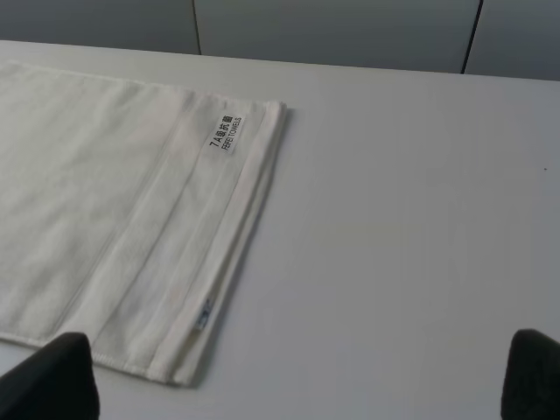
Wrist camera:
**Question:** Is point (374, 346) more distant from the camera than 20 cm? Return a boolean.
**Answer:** True

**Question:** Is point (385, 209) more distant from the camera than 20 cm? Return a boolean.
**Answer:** True

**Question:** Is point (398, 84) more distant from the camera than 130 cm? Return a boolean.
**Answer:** False

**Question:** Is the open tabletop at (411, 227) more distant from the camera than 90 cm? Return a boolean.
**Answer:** False

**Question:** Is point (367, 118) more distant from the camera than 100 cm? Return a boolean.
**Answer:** False

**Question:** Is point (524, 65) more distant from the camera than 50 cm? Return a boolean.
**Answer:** True

